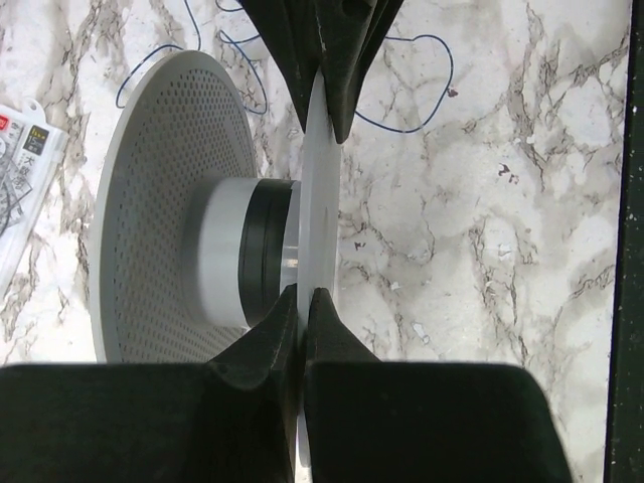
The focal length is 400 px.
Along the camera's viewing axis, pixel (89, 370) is 3 cm out.
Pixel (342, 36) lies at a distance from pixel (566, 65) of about 30 cm.
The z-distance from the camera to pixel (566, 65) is 33 cm.
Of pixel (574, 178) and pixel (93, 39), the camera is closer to pixel (574, 178).
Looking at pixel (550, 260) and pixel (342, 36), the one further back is pixel (550, 260).
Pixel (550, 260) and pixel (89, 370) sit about 36 cm from each other.
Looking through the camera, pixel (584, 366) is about 32 cm away.
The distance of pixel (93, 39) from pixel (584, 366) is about 53 cm.
